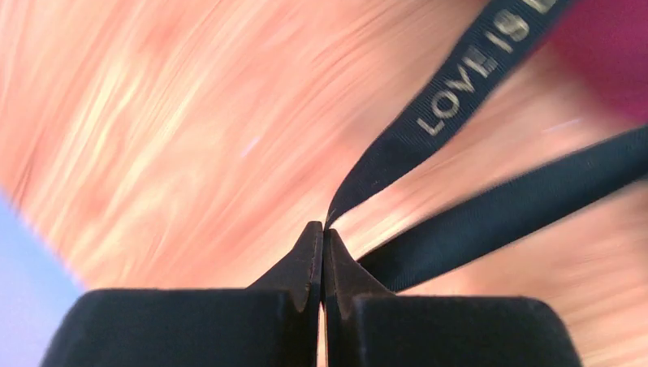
**Question:** If I'm looking through this camera, how far away is the spot at pixel column 7, row 96 in centimetres?
**Answer:** About 34.4 cm.

**Question:** The spot at pixel column 127, row 16 vs the spot at pixel column 125, row 270: is the first one farther from the camera?
**Answer:** No.

**Question:** Distance of the spot at pixel column 25, row 289 from camera < 60 cm?
**Answer:** Yes.

**Question:** I want the one farther from the camera, the spot at pixel column 238, row 62 or the spot at pixel column 645, row 61.
**Answer:** The spot at pixel column 238, row 62.

**Question:** How far apart, point to point, are the spot at pixel column 238, row 62 and the spot at pixel column 127, row 16 in centimetres?
**Answer:** About 10.2 cm.

